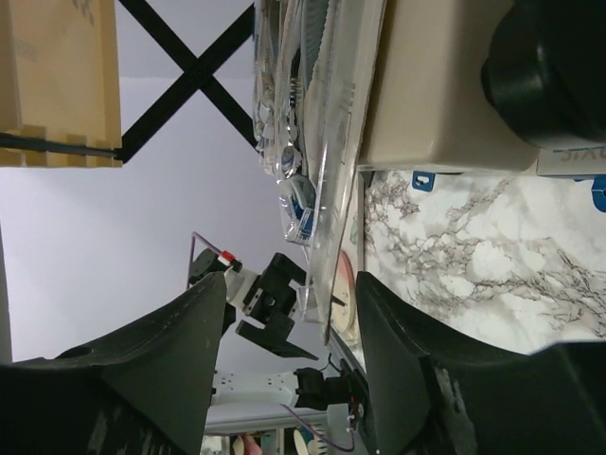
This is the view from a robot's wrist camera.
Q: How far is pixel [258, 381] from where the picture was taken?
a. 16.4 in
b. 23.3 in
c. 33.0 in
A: c. 33.0 in
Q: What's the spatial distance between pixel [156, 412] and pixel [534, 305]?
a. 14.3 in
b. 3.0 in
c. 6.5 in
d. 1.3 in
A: a. 14.3 in
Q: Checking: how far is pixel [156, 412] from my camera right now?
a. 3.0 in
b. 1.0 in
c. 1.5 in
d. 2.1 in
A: a. 3.0 in
